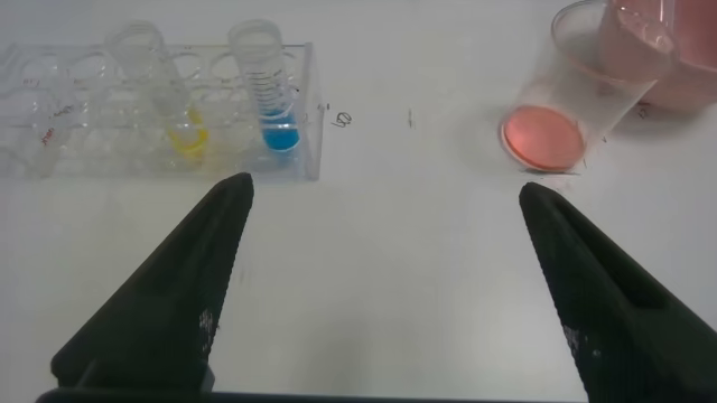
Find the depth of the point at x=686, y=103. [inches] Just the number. 12.0
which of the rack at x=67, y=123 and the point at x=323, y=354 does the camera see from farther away rack at x=67, y=123
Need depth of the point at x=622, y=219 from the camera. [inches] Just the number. 11.4
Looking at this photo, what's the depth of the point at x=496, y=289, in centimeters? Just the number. 26.3
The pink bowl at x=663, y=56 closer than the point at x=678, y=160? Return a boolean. true
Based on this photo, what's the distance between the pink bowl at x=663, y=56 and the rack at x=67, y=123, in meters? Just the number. 0.481
